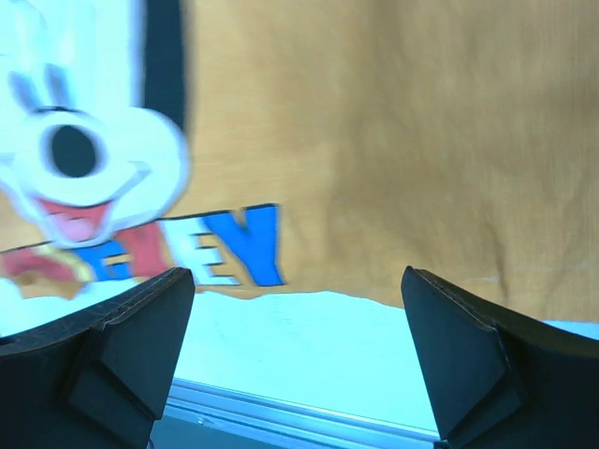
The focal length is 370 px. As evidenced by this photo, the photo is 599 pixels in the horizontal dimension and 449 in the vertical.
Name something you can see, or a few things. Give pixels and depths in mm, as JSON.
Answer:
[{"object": "pillowcase", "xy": [394, 140], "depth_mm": 273}]

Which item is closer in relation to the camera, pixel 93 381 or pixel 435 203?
pixel 93 381

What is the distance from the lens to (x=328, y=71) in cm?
25.7

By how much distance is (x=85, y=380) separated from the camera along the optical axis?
74 mm

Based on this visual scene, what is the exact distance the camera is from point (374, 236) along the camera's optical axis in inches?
12.12

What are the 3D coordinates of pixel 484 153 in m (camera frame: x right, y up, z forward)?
(0.129, 0.048, 0.253)

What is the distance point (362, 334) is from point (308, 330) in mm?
58

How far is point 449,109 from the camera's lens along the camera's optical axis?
9.87 inches

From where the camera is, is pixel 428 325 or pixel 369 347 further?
pixel 369 347

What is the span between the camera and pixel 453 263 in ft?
0.964

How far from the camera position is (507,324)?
0.277 feet

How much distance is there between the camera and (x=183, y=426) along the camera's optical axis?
56.3 centimetres

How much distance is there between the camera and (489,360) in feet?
0.266

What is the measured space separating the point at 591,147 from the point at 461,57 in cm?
9.9

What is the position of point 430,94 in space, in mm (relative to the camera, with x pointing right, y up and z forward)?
(91, 89, 251)

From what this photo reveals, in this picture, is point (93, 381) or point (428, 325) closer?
point (93, 381)

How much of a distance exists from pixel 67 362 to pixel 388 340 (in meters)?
0.320

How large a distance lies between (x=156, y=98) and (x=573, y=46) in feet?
0.895
